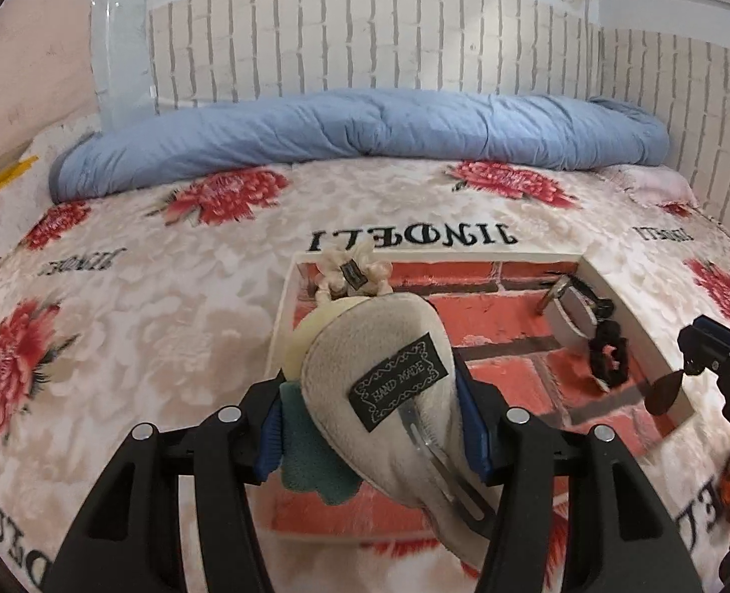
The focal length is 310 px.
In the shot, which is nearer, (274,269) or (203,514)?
(203,514)

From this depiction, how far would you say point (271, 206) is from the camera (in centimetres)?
46.3

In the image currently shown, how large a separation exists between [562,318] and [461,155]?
548 mm

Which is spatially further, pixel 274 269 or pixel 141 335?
pixel 274 269

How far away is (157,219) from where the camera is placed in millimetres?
450

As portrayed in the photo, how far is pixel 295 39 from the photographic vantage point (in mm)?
748

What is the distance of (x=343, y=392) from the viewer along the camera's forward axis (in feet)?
0.275

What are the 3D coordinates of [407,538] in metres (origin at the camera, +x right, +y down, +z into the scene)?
(0.022, 0.136, 0.133)

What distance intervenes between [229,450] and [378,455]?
4.3 cm

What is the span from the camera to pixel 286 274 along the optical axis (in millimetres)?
322

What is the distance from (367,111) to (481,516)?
72.5 centimetres

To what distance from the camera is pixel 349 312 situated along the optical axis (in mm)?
90

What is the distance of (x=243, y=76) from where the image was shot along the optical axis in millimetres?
806

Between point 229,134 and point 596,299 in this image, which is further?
point 229,134

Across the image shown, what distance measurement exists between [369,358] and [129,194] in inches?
32.61

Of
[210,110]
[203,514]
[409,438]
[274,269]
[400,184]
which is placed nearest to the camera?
[203,514]

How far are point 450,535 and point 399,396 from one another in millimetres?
53

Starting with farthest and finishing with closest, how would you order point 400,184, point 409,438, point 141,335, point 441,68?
point 441,68 > point 400,184 > point 141,335 > point 409,438

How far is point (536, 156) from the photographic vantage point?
0.636m

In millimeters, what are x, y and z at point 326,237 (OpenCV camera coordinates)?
(-48, -73, 381)

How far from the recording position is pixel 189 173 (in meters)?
0.593

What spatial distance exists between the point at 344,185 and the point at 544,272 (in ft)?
1.177

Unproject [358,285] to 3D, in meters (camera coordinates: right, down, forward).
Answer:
(-0.005, -0.010, 0.274)
